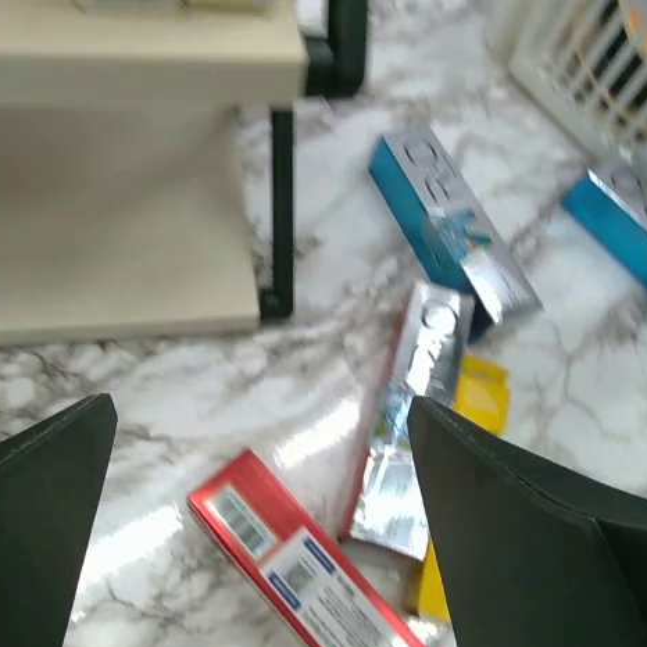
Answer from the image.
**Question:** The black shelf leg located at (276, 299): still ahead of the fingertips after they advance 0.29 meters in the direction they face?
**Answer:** no

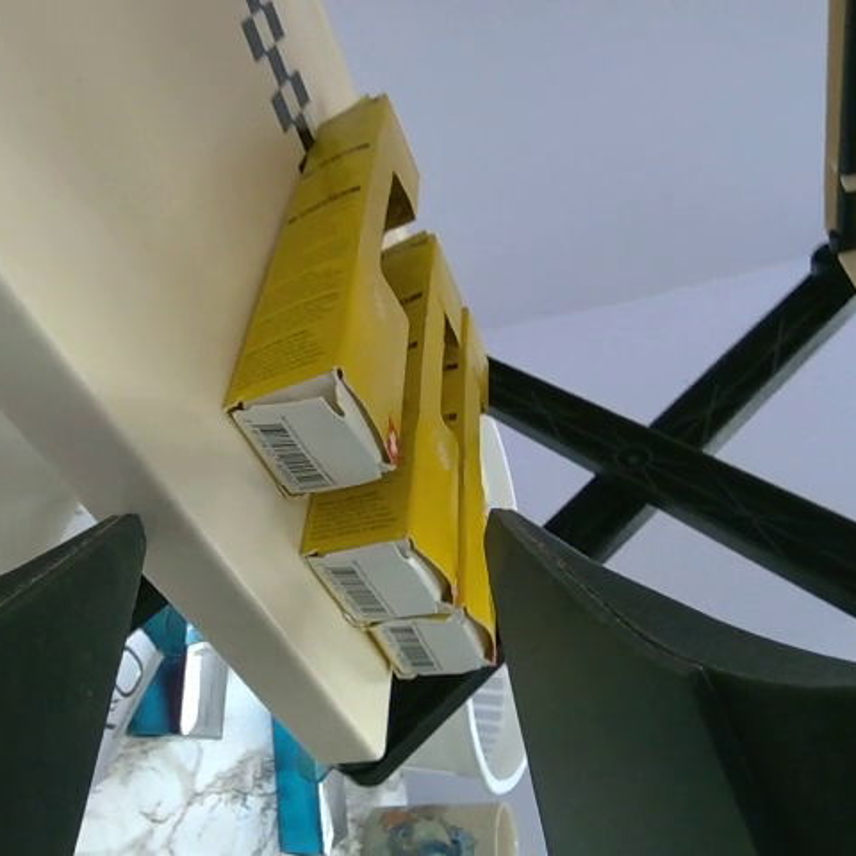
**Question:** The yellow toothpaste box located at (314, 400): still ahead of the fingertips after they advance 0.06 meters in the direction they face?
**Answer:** no

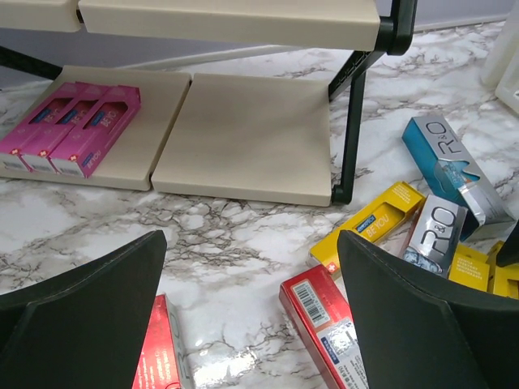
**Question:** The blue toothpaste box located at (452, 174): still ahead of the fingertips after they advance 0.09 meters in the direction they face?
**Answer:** yes

